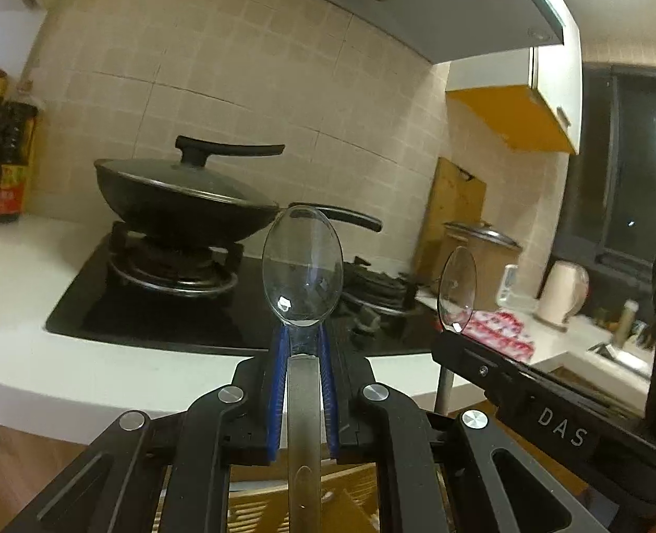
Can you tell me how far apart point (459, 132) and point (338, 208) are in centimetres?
80.1

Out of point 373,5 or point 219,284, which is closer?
point 219,284

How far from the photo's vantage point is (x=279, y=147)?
47.3 centimetres

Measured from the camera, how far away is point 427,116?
971 mm

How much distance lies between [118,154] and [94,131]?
8.9cm

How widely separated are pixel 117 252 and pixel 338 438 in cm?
49.8

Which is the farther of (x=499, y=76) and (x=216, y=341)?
(x=499, y=76)

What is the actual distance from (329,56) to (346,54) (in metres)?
0.059

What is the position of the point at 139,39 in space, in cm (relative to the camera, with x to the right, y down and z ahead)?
(-43.8, -53.8, 51.7)

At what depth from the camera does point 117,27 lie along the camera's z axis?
47.5cm

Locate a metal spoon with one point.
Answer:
(303, 266)

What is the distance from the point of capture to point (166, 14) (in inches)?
20.55

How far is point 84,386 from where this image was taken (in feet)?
0.593

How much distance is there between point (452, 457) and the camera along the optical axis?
6.6 centimetres

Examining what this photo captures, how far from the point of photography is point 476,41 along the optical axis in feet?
2.268

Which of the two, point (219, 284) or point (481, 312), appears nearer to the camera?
point (219, 284)

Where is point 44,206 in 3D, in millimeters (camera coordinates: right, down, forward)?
(-665, -136, 523)

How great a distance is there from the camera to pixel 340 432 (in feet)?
0.231
